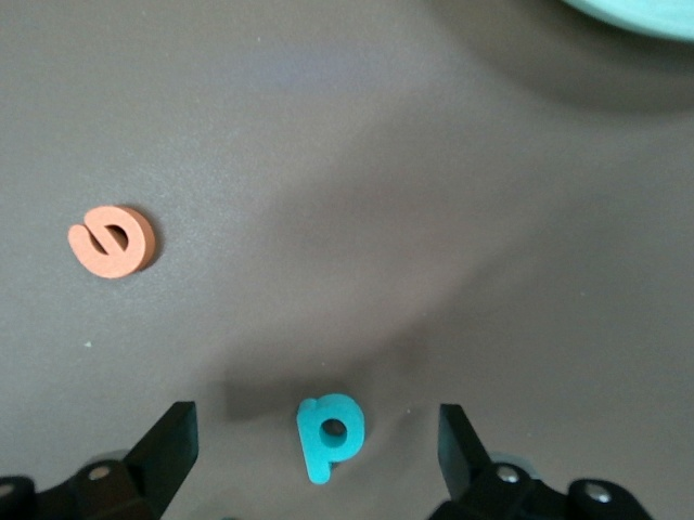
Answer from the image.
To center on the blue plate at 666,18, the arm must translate right.
